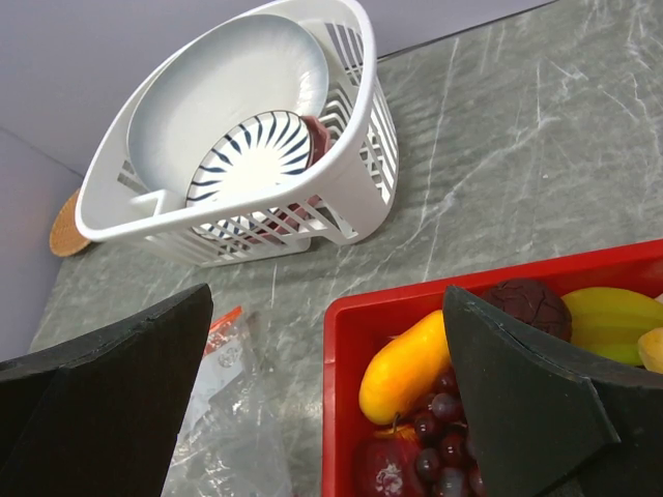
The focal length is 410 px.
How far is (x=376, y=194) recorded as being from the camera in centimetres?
43.7

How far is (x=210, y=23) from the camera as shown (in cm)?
60.4

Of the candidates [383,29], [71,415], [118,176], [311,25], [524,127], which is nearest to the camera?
[71,415]

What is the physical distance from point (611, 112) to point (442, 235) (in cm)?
22.0

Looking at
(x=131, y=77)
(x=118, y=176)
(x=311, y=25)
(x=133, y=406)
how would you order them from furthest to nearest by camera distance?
(x=131, y=77)
(x=118, y=176)
(x=311, y=25)
(x=133, y=406)

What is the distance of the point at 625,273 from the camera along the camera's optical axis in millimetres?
301

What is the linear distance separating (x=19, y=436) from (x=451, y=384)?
0.978 ft

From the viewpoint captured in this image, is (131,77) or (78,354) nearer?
(78,354)

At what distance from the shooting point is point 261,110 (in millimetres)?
584

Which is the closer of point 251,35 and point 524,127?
point 524,127

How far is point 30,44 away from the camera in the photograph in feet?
2.110

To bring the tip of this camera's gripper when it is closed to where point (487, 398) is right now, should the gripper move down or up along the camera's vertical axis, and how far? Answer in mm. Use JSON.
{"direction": "down", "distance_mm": 21}

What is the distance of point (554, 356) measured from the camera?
8.3cm

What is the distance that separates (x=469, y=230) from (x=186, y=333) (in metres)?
0.367

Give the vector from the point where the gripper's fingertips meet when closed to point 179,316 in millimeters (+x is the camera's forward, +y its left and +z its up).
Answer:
(-27, 43, -3)

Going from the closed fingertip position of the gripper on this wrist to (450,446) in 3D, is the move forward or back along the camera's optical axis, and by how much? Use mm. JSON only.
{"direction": "forward", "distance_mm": 128}

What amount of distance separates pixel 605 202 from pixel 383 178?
21.8 centimetres

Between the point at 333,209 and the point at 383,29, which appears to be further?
the point at 383,29

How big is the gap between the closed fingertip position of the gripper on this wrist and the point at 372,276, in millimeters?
321

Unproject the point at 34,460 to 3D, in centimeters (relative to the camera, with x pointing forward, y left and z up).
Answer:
(6.7, 5.1, -3.6)

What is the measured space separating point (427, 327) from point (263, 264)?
0.271 meters

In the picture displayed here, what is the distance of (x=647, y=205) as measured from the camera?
372 millimetres

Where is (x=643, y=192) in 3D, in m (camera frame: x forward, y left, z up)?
(0.378, -0.286, 0.051)

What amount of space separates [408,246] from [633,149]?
24.3 cm

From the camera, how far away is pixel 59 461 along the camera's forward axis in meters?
0.072

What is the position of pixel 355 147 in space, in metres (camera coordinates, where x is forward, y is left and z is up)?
(0.359, -0.015, 0.087)

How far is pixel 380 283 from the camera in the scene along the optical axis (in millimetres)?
458
